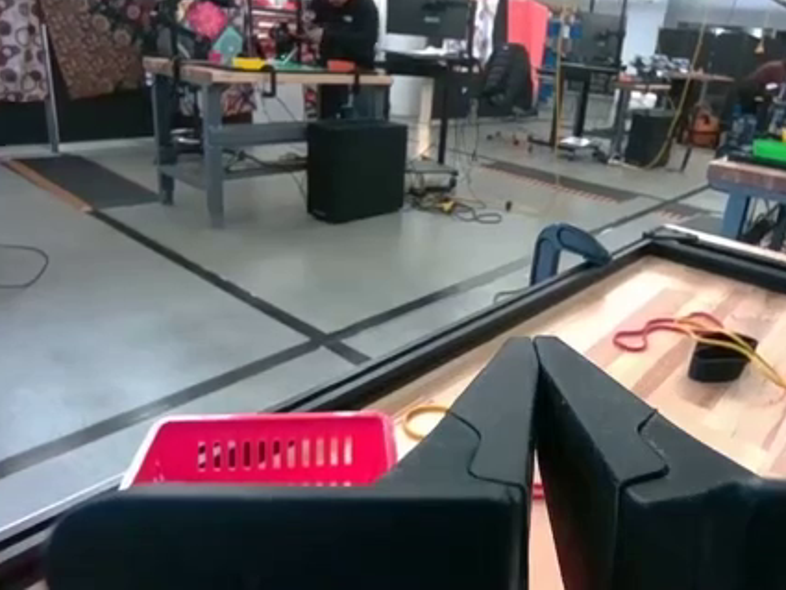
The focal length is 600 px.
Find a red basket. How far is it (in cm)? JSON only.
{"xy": [287, 450], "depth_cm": 29.4}
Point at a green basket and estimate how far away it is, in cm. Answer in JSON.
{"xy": [781, 152], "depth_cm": 172.2}
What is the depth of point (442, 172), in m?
4.511
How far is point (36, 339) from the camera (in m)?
2.093
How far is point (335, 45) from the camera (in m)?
3.272
